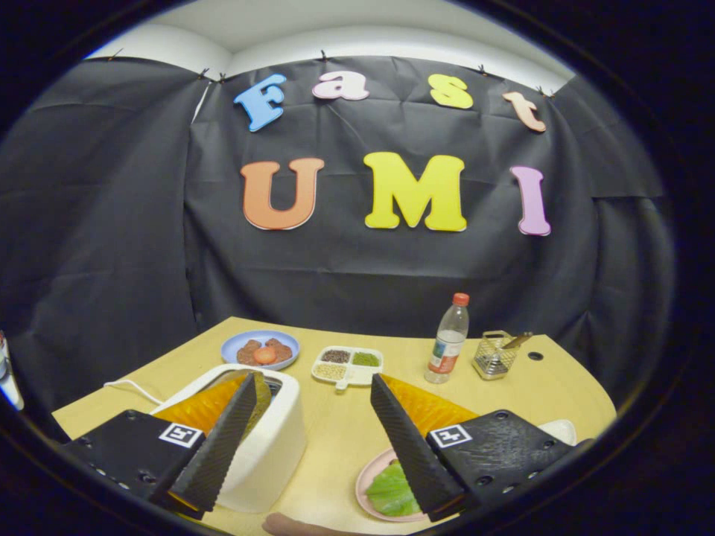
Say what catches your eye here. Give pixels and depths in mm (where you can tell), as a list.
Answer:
- divided dish (348, 365): 522 mm
- leafy greens (391, 491)
- toaster (264, 439): 140 mm

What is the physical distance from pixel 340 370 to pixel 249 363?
212 millimetres

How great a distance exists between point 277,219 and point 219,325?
467mm

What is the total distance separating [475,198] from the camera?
765 mm

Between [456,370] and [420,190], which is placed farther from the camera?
[420,190]

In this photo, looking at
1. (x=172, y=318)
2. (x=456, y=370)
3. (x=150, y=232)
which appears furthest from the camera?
(x=172, y=318)

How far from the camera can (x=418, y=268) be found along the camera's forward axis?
804mm

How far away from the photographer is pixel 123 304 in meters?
0.492

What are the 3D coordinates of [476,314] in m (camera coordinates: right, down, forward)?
(0.455, 0.195, 0.811)

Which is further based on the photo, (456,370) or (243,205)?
(243,205)

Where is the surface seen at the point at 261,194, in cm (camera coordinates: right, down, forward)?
(-34.2, -31.1, 78.6)

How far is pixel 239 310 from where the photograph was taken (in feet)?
2.722

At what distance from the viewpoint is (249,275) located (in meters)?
0.804

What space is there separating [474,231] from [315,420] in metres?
0.800

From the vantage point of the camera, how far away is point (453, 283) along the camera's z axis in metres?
0.800

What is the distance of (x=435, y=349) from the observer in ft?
1.572

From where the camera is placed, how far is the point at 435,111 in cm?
71.9

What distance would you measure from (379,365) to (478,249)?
0.566 metres
